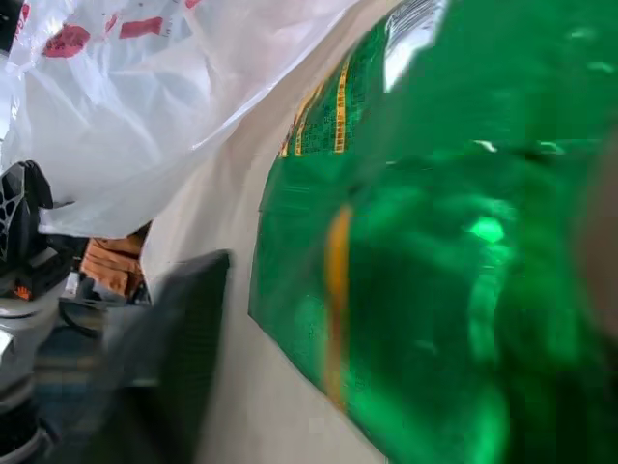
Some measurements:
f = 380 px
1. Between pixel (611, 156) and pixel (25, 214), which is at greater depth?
Pixel (25, 214), I'd say.
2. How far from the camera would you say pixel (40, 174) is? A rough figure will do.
It's roughly 9 inches from the lens.
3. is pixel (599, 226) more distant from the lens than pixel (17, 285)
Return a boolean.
false
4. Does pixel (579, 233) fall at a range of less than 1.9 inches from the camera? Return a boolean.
false
